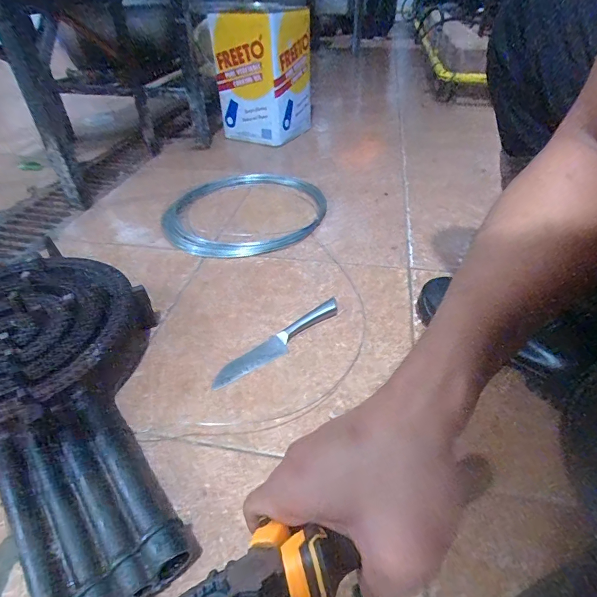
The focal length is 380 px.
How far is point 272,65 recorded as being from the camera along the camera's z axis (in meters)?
1.133

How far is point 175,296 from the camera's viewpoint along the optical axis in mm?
665

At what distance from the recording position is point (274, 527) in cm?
19.1

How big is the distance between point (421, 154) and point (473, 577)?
1.174 m

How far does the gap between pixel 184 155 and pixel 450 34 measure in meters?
1.483

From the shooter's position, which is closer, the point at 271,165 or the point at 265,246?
the point at 265,246

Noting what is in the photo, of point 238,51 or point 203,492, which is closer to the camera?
point 203,492

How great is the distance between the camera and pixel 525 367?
8.91 inches

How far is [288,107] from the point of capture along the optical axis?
3.991ft

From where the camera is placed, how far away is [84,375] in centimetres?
44.8

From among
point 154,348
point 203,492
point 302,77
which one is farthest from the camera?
point 302,77

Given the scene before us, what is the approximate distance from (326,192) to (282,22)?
540 millimetres

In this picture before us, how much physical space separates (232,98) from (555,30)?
146.2 centimetres

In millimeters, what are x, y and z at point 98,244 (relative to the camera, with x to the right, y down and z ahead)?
(-444, -121, 833)

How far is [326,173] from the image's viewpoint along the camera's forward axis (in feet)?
3.613

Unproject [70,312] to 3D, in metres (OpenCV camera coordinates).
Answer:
(-0.331, 0.020, 0.545)

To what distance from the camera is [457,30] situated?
5.925ft

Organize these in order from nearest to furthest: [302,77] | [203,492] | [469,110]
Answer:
[203,492]
[302,77]
[469,110]

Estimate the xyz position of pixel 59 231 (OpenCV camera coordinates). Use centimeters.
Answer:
(-55.3, -15.4, 86.6)

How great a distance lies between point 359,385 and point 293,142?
1.053m

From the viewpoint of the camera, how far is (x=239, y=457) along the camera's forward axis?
44.2 centimetres

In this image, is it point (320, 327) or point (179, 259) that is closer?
point (320, 327)

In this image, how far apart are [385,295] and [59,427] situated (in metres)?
0.502
